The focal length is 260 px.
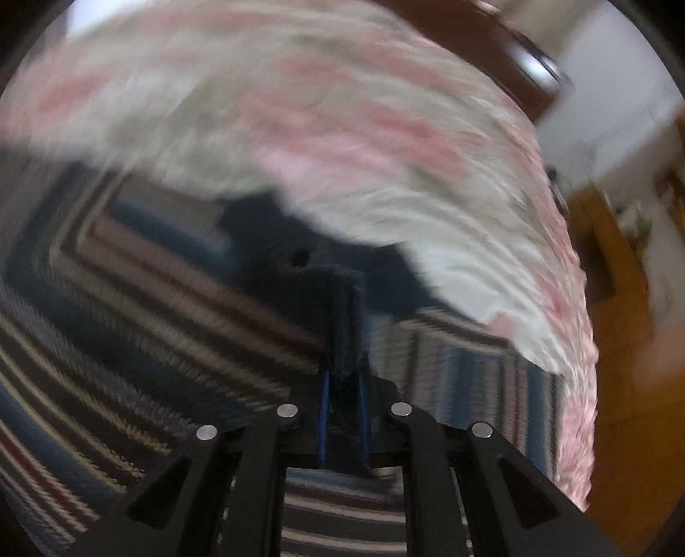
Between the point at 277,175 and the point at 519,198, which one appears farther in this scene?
the point at 519,198

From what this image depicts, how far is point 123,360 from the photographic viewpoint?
0.413 feet

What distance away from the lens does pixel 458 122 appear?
49.9 centimetres

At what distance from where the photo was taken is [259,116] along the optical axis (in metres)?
0.263

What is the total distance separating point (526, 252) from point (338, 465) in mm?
429

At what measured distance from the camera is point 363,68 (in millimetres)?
433

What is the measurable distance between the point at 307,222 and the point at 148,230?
141mm

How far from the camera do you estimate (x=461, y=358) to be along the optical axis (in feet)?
0.719

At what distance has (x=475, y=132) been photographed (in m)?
0.521

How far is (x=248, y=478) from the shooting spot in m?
0.049

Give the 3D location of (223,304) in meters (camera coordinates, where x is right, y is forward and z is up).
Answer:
(-0.082, 0.171, -0.008)

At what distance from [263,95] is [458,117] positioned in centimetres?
50.7

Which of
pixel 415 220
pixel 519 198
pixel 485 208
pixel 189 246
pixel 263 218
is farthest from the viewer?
pixel 519 198

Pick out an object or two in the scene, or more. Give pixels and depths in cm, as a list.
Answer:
- sweater (141, 308): 14.4 cm
- floral cloth (343, 136): 29.7 cm

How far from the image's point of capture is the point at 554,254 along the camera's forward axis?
0.441 m

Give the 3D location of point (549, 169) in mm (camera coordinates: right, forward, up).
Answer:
(1253, 1074, 740)

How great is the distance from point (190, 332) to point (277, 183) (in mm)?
168

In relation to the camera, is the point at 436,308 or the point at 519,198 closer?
the point at 436,308
